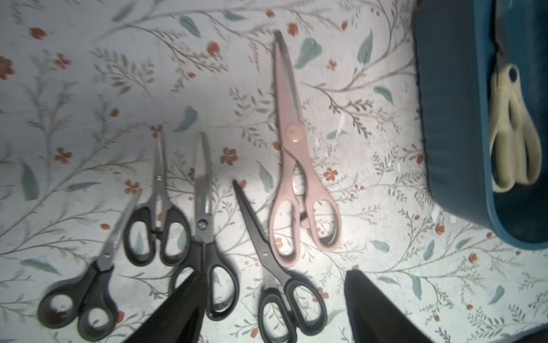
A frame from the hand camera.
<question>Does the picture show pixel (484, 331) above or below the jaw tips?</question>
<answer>In the picture, pixel (484, 331) is below the jaw tips.</answer>
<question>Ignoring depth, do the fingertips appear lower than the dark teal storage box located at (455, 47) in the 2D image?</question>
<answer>Yes.</answer>
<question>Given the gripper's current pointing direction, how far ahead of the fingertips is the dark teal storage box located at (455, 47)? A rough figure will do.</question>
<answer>Still 11 centimeters.</answer>
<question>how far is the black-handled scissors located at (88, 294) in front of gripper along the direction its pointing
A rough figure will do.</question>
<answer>It's 5 centimeters.</answer>
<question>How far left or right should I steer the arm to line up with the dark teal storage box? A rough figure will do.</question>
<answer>Something like 14 centimeters to the right.</answer>
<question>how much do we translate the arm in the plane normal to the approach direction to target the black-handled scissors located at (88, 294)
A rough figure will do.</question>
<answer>Needs 17 centimeters to the left and 9 centimeters down to point at the black-handled scissors located at (88, 294).</answer>
